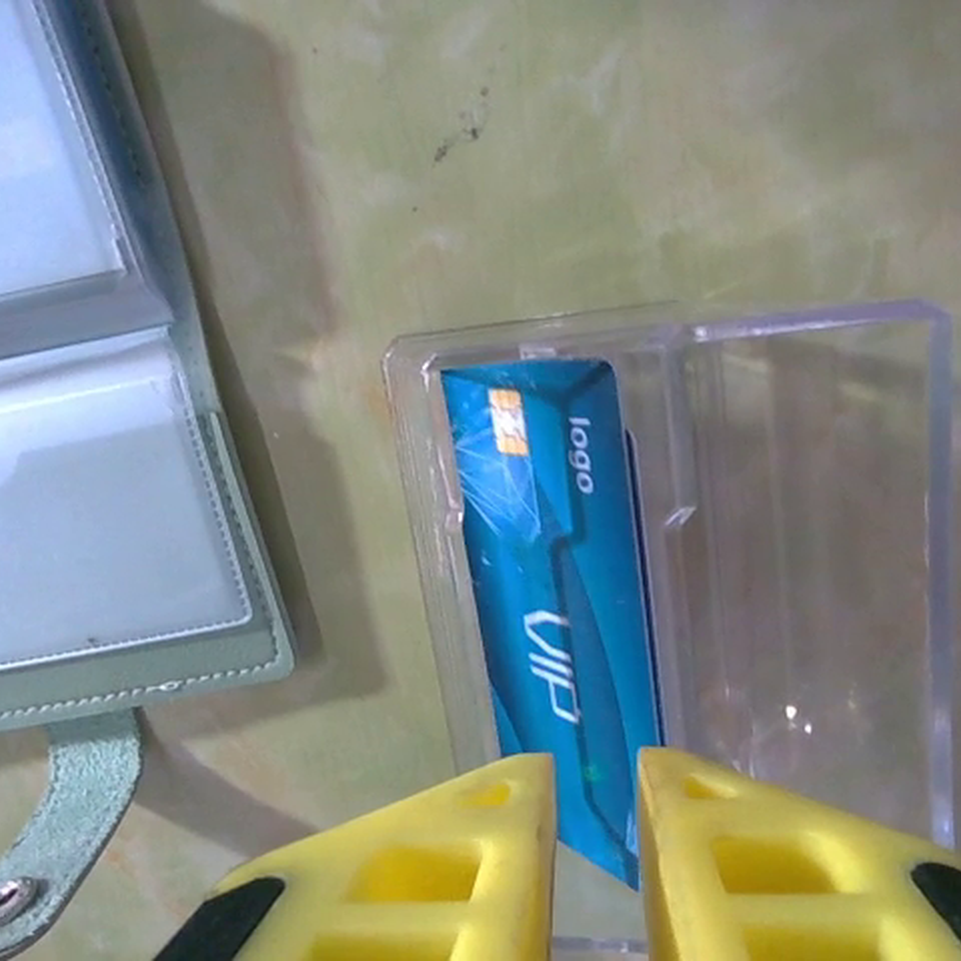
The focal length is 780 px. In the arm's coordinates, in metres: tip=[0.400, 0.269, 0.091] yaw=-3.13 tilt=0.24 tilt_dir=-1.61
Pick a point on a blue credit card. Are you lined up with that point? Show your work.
Blue credit card: pixel (539, 581)
Spot straight below the gripper: (592, 669)
Error right in the image ≈ -0.009 m
Error up in the image ≈ 0.012 m
Image right, in the arm's axes = (cos(yaw), sin(yaw)) = (cos(-3.13), sin(-3.13)) = (-1.000, -0.012)
Image up, in the arm's axes = (-sin(yaw), cos(yaw)) = (0.012, -1.000)
Move = error right × image right + error up × image up = -0.009 × (-1.000, -0.012) + 0.012 × (0.012, -1.000) = (0.009, -0.012) m
Target = tip + move = (0.400, 0.269) + (0.009, -0.012) = (0.409, 0.257) m
Length of the move = √(0.009² + (-0.012)²) = 0.015 m
Lined up (within 0.02 m)? 0.015 < 0.02, so yes
